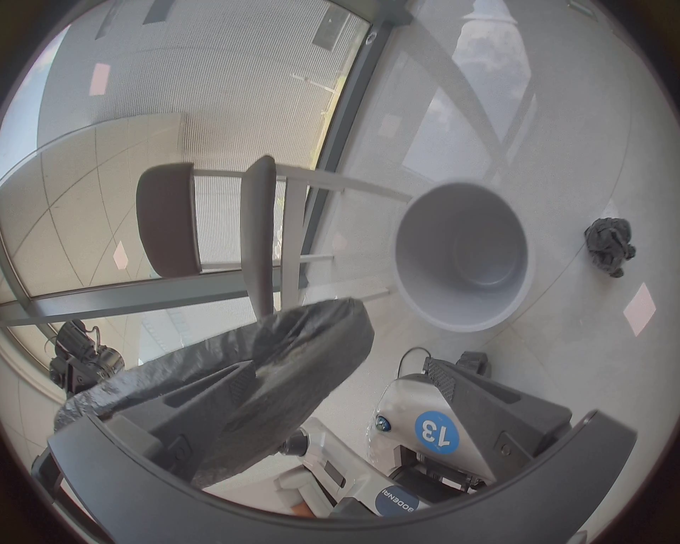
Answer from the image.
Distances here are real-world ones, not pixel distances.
distance the point at (492, 153) to the point at (345, 290) ... 75 centimetres
the point at (345, 214)/the point at (492, 153) closer to camera ... the point at (492, 153)
the point at (180, 220) depth estimate ... 49 centimetres
the point at (412, 113) depth ... 45 centimetres
